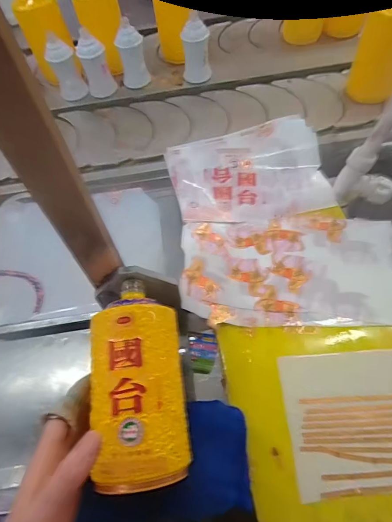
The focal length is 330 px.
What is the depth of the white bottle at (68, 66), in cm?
66.4
